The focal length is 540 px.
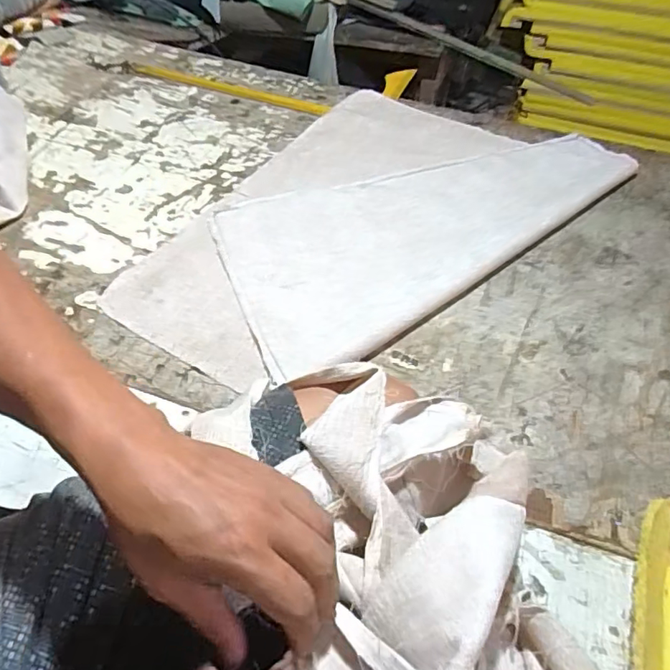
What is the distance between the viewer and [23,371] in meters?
0.314

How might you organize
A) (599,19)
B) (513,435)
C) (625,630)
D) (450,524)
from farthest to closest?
(599,19), (513,435), (625,630), (450,524)

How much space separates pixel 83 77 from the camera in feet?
3.685

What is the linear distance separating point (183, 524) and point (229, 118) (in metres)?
0.937

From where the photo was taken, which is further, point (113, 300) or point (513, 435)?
point (113, 300)

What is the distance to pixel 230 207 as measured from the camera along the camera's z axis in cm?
86.4

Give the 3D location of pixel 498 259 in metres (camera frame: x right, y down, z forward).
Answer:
(0.236, -0.109, 0.779)

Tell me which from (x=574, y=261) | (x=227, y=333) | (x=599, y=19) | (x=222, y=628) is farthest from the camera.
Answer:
(x=599, y=19)

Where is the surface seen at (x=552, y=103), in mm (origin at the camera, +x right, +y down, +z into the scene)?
(777, -826, 1934)

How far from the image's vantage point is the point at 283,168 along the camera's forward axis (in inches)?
37.15

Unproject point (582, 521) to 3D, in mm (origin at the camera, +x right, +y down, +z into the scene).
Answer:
(248, 188, 544)

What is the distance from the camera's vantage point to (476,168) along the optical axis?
94.3cm

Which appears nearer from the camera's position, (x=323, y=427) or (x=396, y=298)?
(x=323, y=427)

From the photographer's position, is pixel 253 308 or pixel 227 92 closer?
pixel 253 308

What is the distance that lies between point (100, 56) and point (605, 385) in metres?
1.195

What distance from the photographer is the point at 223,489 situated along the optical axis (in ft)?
0.947

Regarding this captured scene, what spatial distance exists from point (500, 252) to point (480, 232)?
5.5 cm

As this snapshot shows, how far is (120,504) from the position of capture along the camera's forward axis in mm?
279

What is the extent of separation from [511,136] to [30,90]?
0.937m

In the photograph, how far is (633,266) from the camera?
798 millimetres

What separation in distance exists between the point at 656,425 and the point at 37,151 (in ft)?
3.378

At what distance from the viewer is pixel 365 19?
150.5 cm

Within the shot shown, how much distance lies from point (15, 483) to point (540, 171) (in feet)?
2.916
